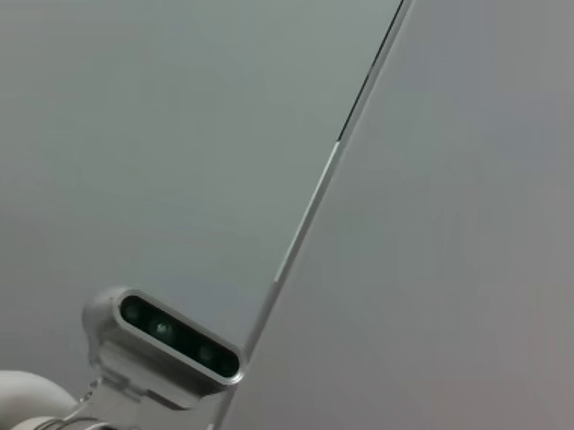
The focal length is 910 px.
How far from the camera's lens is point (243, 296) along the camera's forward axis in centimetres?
77.8

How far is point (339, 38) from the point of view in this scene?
2.614 ft

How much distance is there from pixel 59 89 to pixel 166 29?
10.5 centimetres

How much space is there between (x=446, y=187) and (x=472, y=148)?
0.042 meters

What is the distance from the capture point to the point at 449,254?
81.8 centimetres

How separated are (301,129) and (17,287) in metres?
0.272

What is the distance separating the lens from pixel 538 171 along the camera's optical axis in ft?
2.737

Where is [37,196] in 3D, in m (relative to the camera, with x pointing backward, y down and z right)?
(-0.755, -0.015, -0.208)

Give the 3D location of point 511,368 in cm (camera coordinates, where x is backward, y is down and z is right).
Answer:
(-84.2, 13.7, 20.0)

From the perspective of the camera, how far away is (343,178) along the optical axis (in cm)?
79.5

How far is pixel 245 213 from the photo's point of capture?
0.778 metres

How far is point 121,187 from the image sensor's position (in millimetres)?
764

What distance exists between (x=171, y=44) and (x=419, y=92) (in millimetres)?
221

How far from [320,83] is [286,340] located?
22.4 centimetres

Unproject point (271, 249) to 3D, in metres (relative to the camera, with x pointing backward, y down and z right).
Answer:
(-0.782, 0.030, -0.014)

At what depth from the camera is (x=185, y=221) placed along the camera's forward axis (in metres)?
0.770

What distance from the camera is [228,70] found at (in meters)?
0.782

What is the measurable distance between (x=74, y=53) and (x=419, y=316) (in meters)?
0.375
